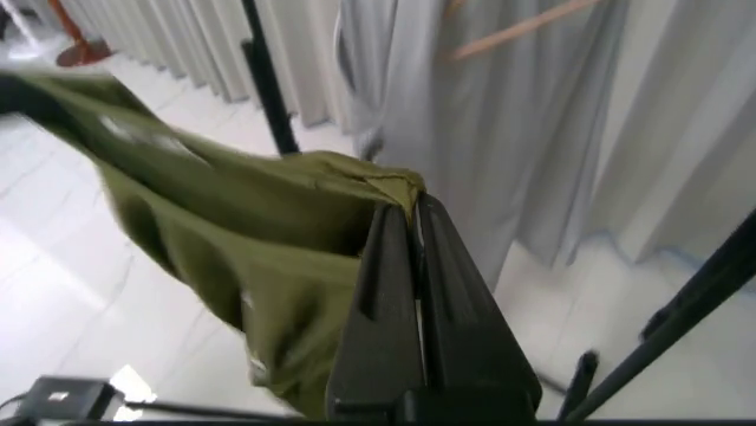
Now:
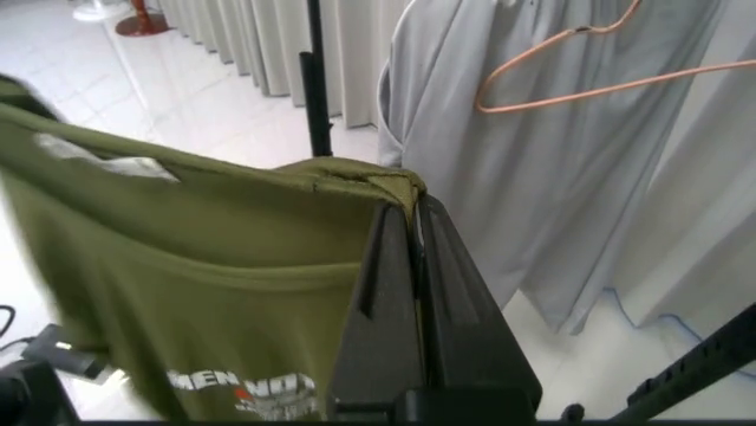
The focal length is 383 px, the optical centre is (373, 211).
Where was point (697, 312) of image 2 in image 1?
[691, 241]
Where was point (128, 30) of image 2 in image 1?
[69, 61]
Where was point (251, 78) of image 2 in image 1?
[208, 88]
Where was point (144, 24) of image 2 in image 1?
[85, 52]
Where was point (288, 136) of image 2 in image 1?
[256, 140]
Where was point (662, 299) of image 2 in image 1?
[655, 232]
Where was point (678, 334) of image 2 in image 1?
[677, 264]
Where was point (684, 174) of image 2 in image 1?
[656, 102]
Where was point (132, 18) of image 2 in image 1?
[71, 49]
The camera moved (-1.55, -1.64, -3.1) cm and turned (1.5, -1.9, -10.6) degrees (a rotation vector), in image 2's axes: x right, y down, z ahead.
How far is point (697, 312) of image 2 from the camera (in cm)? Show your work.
Match in image 1: (691, 241)
Lens distortion: too large to triangulate
Depth ≈ 100.7 cm
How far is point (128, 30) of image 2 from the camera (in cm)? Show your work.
Match in image 1: (69, 61)
Lens distortion: small
Corrected for the turn = (69, 61) rotated by (-1.5, 1.9, 10.6) degrees = (123, 26)
Shift in x = 123 - 128 = -5 px, too small to triangulate
Depth ≈ 267.9 cm
